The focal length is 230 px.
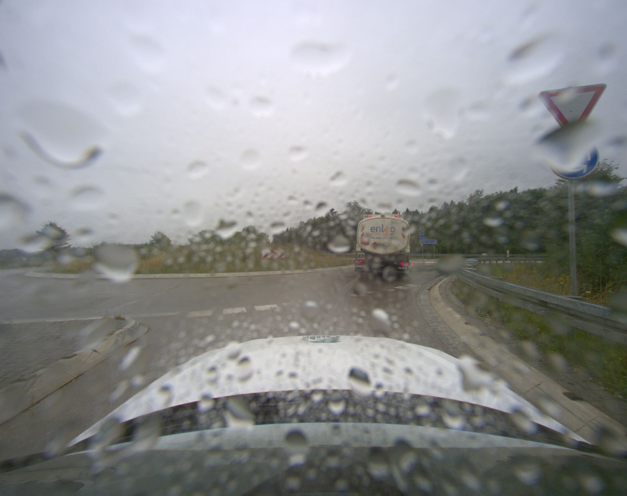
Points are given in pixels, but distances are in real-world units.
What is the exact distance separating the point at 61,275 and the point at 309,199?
13.8 metres

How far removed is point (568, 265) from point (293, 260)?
13255 millimetres

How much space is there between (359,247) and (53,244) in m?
44.1

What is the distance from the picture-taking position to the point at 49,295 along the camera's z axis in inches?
303

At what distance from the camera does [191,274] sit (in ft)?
38.9

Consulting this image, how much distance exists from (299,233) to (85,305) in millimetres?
11083

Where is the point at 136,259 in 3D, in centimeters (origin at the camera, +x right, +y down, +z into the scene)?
(-1254, 87, 1624)

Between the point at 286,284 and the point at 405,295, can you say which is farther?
the point at 286,284

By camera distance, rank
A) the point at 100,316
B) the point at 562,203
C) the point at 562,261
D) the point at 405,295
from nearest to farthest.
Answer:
the point at 100,316, the point at 405,295, the point at 562,261, the point at 562,203

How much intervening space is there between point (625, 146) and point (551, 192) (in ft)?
49.1

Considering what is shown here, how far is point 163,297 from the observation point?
23.6ft

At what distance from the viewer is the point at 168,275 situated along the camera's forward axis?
11.4 metres

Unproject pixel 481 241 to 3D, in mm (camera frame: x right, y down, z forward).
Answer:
(29158, -943, 41811)

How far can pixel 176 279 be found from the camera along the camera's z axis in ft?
37.2

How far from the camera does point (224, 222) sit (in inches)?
576

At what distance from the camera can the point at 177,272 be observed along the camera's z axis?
12977 mm

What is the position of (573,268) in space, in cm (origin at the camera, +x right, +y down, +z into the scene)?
(978, 82, 897)

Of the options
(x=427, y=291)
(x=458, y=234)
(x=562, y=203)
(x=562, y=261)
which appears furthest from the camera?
(x=458, y=234)

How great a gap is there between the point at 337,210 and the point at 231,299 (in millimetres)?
8648

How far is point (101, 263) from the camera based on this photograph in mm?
16256

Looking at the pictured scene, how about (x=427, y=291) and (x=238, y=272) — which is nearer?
(x=427, y=291)

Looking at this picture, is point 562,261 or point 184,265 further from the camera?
point 184,265

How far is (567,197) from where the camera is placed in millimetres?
13474
